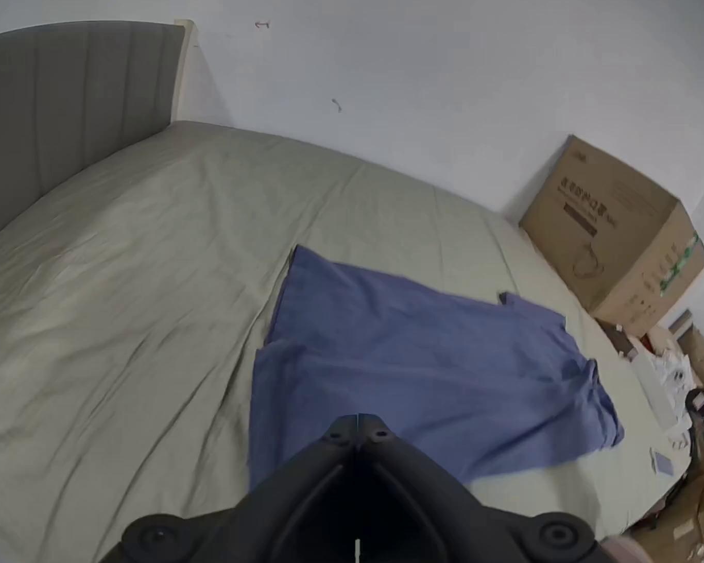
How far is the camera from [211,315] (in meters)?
0.321

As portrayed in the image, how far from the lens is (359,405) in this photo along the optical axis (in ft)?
0.952

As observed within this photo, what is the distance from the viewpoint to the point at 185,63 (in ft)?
2.459

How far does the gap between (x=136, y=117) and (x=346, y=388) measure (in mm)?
905

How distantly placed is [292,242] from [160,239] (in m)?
0.214

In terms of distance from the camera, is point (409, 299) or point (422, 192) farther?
point (422, 192)

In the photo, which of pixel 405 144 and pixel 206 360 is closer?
pixel 206 360

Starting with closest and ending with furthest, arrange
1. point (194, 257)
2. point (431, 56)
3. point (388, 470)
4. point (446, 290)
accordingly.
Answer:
1. point (388, 470)
2. point (194, 257)
3. point (446, 290)
4. point (431, 56)

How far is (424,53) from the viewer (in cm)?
78.4

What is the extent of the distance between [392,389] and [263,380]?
0.478 feet

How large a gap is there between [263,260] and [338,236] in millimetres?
166

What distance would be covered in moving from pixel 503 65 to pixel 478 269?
81.2 centimetres

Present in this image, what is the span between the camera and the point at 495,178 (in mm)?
1081

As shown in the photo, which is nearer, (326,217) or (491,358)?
(491,358)

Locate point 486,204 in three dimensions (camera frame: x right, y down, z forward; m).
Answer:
(0.580, -0.338, 1.160)

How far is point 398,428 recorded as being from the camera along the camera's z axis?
0.920 feet

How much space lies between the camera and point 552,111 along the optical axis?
2.846ft

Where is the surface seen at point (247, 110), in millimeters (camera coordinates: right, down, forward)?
(-373, -617, 898)

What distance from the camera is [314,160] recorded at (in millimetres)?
846

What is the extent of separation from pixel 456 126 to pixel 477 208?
33.1cm

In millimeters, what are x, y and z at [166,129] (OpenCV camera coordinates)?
(-617, -515, 769)

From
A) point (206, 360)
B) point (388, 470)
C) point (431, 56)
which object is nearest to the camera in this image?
point (388, 470)

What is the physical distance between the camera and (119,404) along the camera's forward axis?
0.206 m
